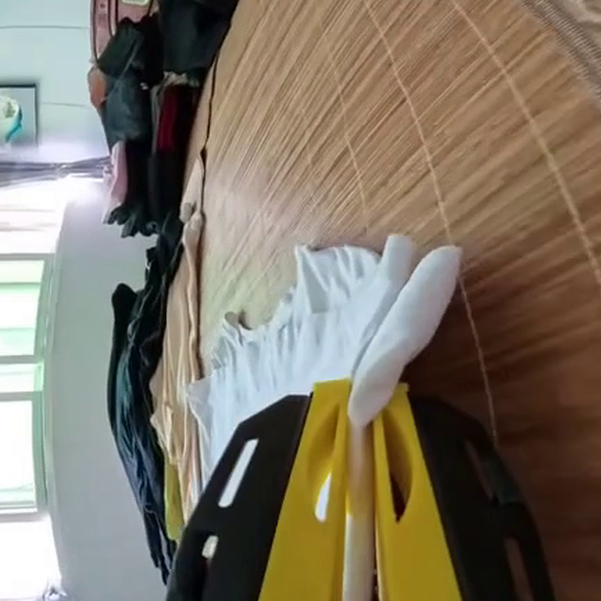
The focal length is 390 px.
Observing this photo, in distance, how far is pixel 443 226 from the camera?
309 millimetres

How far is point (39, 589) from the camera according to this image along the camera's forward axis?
229.3cm

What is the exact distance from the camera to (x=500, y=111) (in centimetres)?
26.3

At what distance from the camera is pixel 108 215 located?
222.5 centimetres

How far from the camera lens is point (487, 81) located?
10.95 inches

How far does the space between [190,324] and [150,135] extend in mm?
1466

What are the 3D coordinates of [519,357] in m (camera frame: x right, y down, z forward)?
(0.139, 0.031, 0.221)

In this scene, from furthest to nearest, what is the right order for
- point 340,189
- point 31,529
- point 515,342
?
point 31,529, point 340,189, point 515,342

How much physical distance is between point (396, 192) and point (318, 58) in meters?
0.391

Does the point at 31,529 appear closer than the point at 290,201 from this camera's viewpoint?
No

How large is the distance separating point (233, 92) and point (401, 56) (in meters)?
0.960

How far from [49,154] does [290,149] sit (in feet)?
12.850

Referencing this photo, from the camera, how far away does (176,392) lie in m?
1.234

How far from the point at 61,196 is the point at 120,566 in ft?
11.209

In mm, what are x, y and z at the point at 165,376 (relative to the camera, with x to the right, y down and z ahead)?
(-461, 239, 1284)

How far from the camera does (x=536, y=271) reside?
221 mm

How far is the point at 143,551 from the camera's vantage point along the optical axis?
265.1cm

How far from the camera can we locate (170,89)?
2.115 meters

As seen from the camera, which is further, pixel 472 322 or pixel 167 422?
pixel 167 422

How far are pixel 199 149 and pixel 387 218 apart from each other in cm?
145.1

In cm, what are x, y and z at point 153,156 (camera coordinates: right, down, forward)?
(-80.6, -80.9, 207.0)

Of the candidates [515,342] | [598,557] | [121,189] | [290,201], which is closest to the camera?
[598,557]
